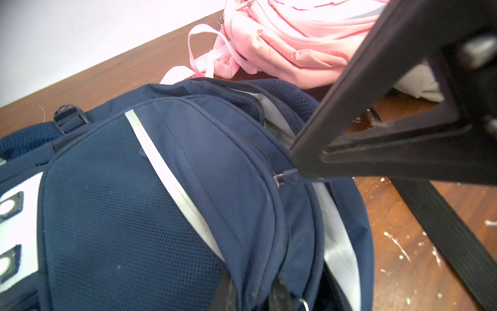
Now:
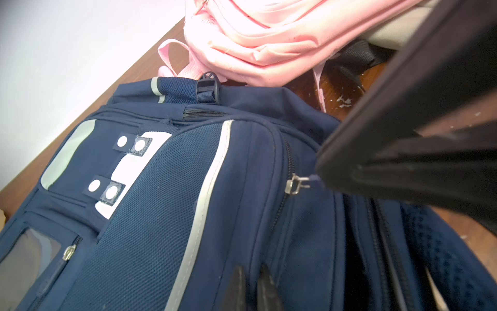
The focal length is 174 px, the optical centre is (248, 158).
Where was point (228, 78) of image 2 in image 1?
[260, 70]
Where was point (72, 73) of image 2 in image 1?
[91, 25]
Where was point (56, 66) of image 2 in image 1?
[76, 13]
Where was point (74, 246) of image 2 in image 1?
hidden
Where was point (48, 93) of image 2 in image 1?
[60, 36]
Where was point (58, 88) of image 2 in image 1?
[72, 34]
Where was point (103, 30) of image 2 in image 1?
out of view
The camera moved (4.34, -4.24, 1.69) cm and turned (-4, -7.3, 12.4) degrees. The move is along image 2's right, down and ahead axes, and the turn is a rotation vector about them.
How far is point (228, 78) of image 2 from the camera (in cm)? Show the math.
In image 1: (260, 70)
Lens distortion: small, but non-square pixels can throw off triangulation
Depth by eye ≈ 21.2 cm
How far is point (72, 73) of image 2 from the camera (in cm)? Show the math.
In image 1: (91, 25)
Lens distortion: small, but non-square pixels can throw off triangulation
Depth by eye ≈ 35.6 cm
